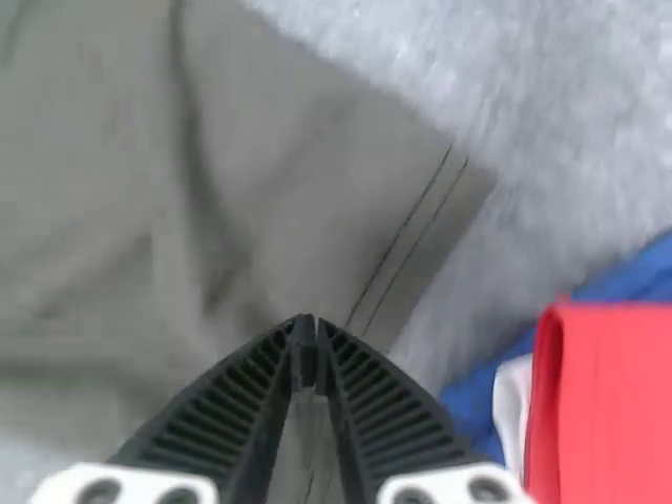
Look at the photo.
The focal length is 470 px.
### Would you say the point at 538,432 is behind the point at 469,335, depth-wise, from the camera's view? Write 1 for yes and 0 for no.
0

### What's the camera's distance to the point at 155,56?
15.4 centimeters.

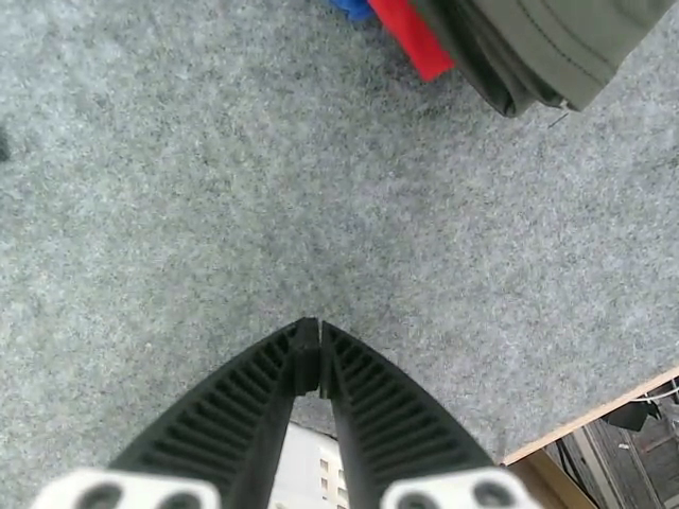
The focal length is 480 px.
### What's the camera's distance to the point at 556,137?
22.3 centimeters.

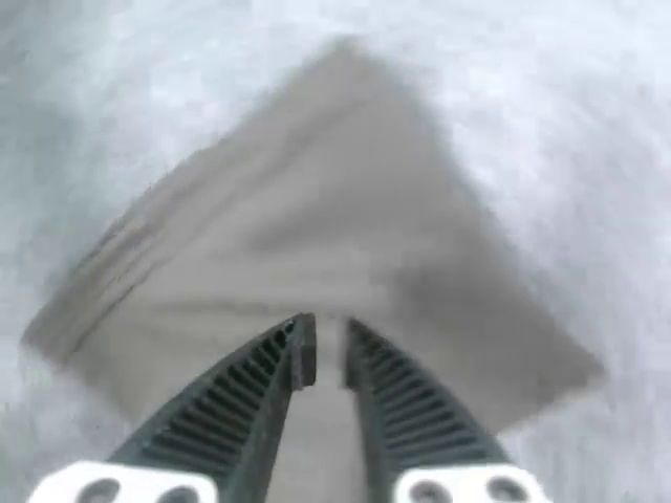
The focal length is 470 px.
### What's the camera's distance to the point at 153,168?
19.0 centimeters.

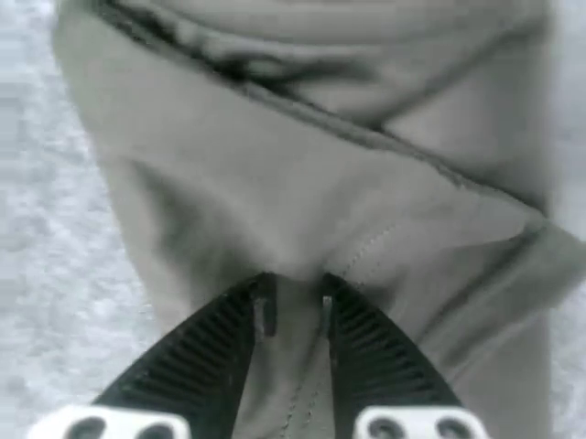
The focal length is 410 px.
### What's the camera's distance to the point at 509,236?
11.3 centimeters.

